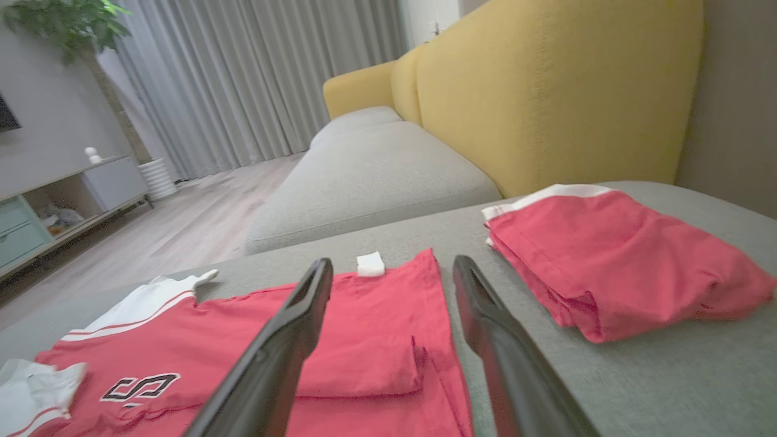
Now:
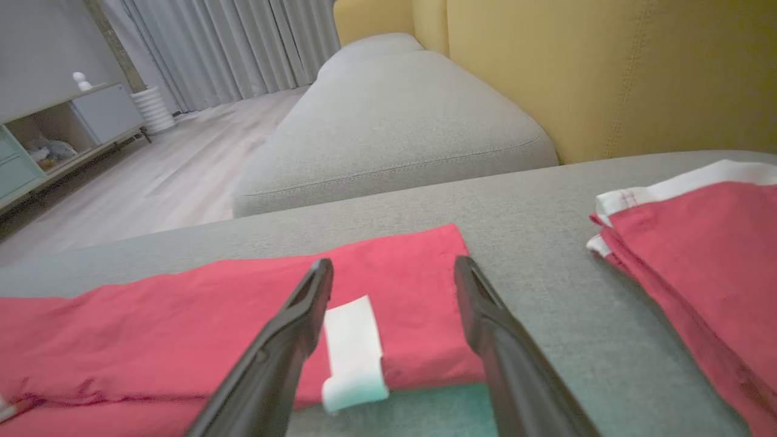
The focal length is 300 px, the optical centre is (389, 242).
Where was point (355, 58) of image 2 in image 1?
[343, 129]
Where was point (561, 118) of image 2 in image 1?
[501, 168]
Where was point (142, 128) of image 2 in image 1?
[145, 196]
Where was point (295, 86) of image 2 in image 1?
[289, 154]
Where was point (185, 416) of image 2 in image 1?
[241, 347]
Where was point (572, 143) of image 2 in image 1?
[510, 187]
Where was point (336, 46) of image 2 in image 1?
[326, 119]
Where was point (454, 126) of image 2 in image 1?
[420, 179]
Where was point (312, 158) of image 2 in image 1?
[309, 209]
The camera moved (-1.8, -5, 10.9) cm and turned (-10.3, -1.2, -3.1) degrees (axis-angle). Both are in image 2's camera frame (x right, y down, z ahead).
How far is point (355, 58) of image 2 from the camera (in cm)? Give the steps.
Match in image 1: (343, 129)
Lens distortion: small
With the camera's turn undone = (343, 129) rotated by (10.3, 1.2, 3.1) degrees = (354, 60)
Shift in y = 60 − 58 = 2 px, too small to triangulate
Depth by eye ≈ 147.1 cm
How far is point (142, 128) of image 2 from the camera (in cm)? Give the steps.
Match in image 1: (145, 196)
Lens distortion: small
With the camera's turn undone = (145, 196) rotated by (10.3, 1.2, 3.1) degrees = (148, 126)
Shift in x = 148 − 142 = 6 px, too small to triangulate
Depth by eye ≈ 243.2 cm
